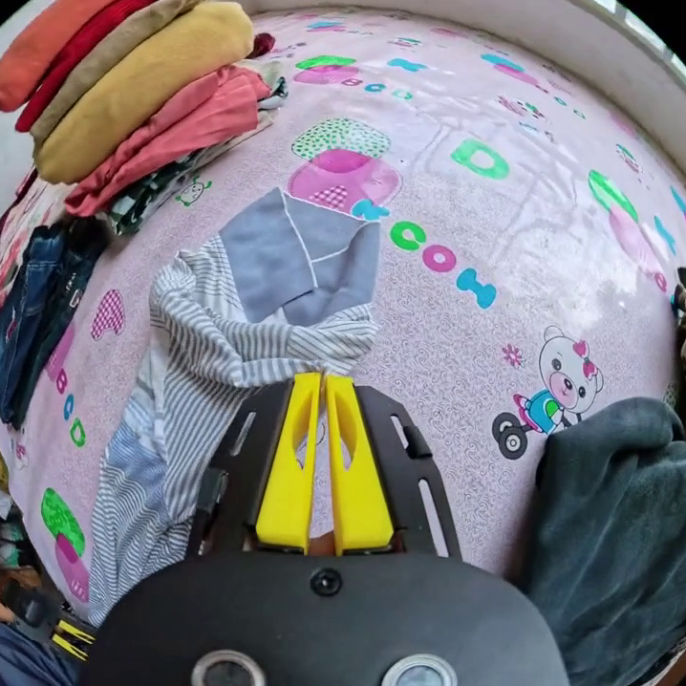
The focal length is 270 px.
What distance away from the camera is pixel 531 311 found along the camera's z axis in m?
0.282

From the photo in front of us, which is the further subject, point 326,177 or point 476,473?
point 326,177

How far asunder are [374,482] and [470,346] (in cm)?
24.9

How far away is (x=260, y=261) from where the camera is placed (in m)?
0.317

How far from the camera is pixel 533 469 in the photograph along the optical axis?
0.237 m

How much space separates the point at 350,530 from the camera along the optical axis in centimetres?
5.6

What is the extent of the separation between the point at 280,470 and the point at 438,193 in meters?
0.387

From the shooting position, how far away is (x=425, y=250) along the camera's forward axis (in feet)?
1.019

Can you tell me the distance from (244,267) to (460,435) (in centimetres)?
31.3

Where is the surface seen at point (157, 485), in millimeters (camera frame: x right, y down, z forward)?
(-216, 162, 237)

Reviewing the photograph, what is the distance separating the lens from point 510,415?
25.6cm

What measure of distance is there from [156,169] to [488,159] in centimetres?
51.7

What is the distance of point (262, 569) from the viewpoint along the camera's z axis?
40mm

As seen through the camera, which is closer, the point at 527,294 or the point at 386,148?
the point at 527,294

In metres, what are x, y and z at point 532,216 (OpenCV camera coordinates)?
(0.274, -0.187, 0.315)

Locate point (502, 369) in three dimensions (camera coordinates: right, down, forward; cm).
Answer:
(17.6, 2.5, 26.9)

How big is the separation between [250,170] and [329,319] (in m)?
0.306

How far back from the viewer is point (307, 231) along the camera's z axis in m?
0.327

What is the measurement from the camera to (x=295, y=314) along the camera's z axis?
29.8 cm

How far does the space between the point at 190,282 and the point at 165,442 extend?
7.60 inches

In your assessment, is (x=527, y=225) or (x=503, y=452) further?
(x=527, y=225)
